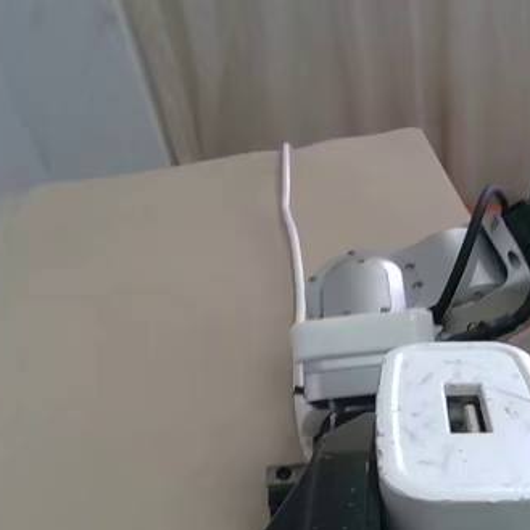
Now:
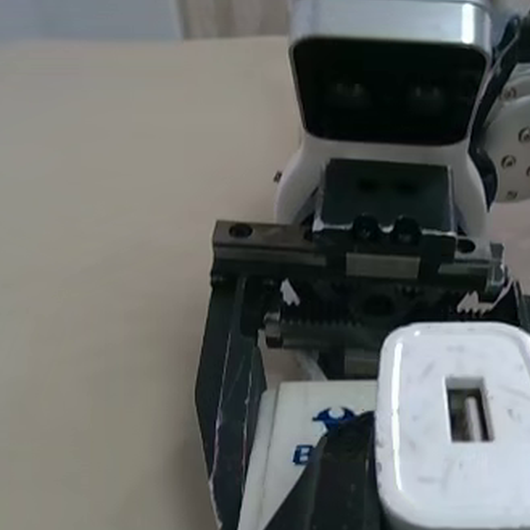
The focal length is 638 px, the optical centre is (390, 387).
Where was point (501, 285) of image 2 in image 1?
hidden
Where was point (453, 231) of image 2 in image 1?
hidden
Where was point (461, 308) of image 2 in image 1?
hidden
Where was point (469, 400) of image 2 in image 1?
moved
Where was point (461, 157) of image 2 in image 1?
hidden
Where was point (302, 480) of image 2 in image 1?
on the gripper
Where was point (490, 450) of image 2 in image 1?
on the gripper
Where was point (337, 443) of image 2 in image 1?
on the gripper
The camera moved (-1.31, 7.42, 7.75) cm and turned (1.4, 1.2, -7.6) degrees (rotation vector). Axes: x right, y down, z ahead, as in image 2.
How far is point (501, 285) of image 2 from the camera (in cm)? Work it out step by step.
In image 1: hidden, so can't triangulate
Depth by eye ≈ 17.3 cm
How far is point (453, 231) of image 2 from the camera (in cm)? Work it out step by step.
In image 1: hidden, so can't triangulate
Depth by eye ≈ 15.8 cm
